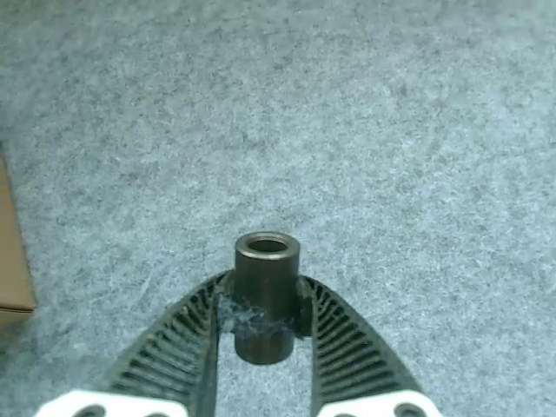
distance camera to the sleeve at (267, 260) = 10.4 centimetres
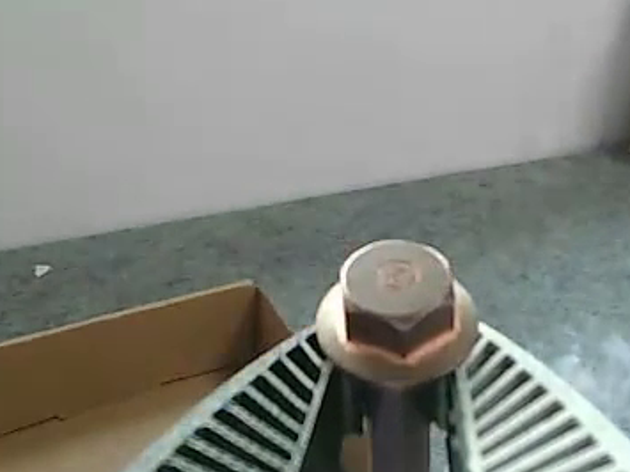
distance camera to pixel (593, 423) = 9.7 centimetres
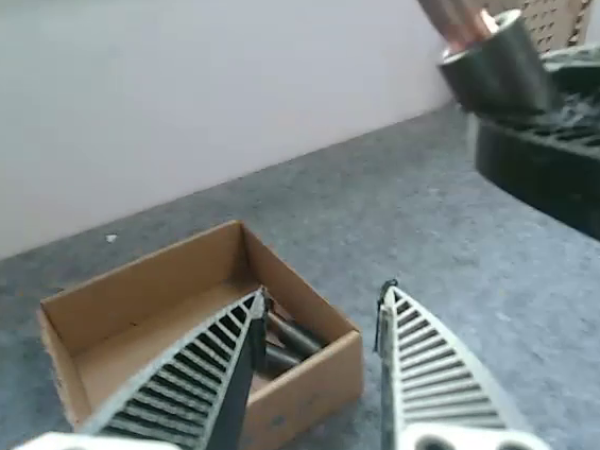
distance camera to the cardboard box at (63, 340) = 33.0 centimetres
